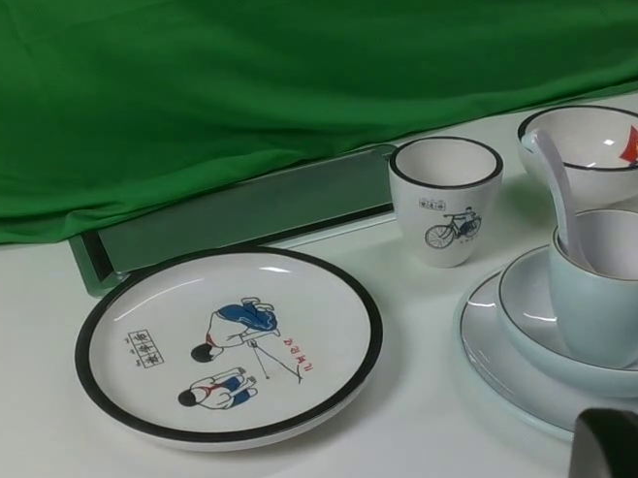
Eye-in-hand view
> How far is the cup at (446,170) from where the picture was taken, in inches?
Depth: 24.5 in.
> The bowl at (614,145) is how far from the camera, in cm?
69.8 cm, roughly.
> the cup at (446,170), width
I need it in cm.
Probably around 6.8 cm.
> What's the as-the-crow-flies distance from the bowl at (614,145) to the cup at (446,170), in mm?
Looks like 165 mm.
